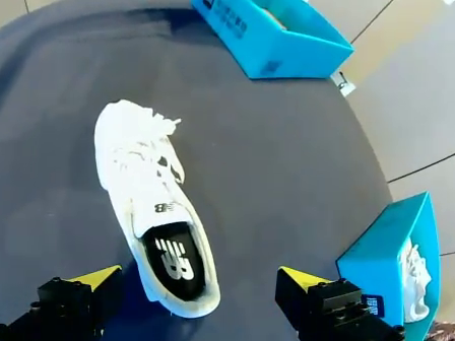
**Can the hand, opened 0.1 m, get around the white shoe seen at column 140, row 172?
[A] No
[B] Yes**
B

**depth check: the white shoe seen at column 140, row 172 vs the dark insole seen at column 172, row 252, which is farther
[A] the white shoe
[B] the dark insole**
B

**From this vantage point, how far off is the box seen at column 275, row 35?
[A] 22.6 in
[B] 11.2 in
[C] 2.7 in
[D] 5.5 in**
B

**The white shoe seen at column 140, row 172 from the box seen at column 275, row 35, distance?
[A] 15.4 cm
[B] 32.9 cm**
B

